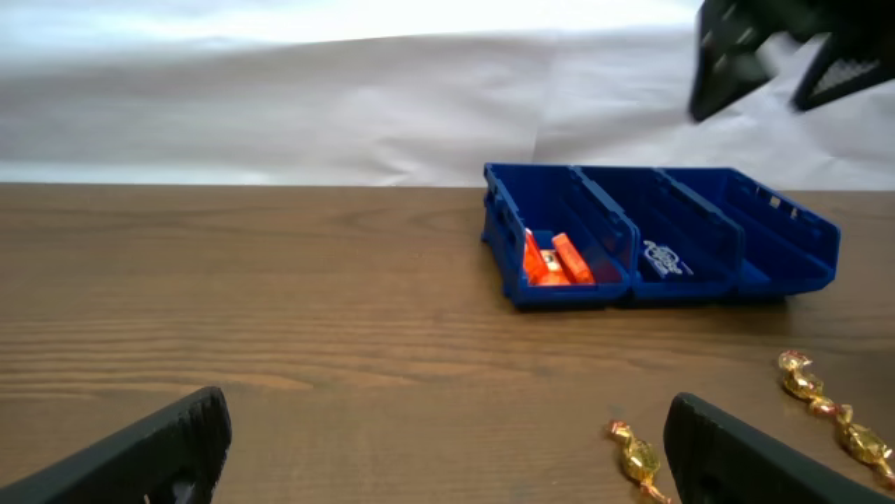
Q1. How far ahead of the fingertips, along the gripper's axis, is the gold candy at (638,454)?
A. 5.0 inches B. 2.6 inches
A1. A. 5.0 inches

Q2. Which one's closer to my fingers, the blue tray at (694,217) or the orange box at (574,261)?
A. the blue tray B. the orange box
A2. B. the orange box

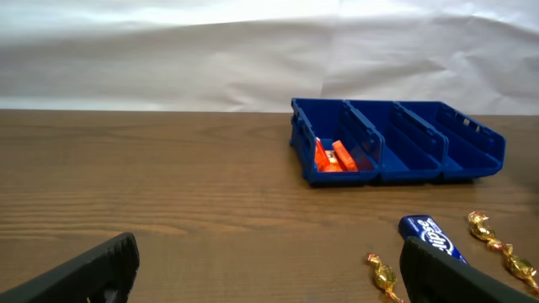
Q3. How far ahead of the fingertips, along the gripper's axis, is the blue tray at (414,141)?
A. 13.9 inches B. 9.9 inches C. 5.0 inches D. 7.0 inches
A3. A. 13.9 inches

Q4. Which one's closer to my fingers, the orange box at (345,158) or the gold candy at (384,277)?
A. the orange box B. the gold candy
A4. B. the gold candy

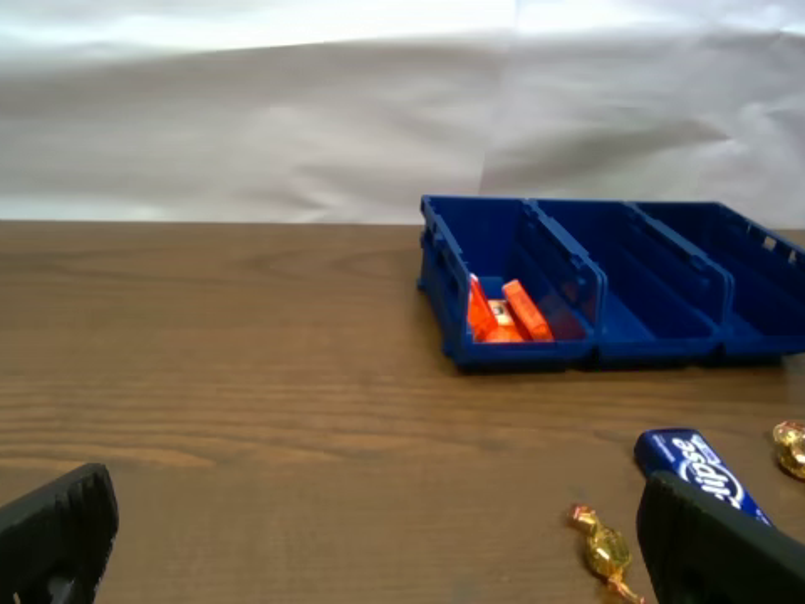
Q5. How far ahead of the fingertips, along the gripper's axis, is the small blue packet?
A. 32.5 inches B. 68.7 inches C. 7.3 inches D. 15.4 inches
A5. C. 7.3 inches

Q6. Which one's closer to my fingers, the orange box at (529,316) or the gold candy at (606,546)?
A. the orange box B. the gold candy
A6. B. the gold candy

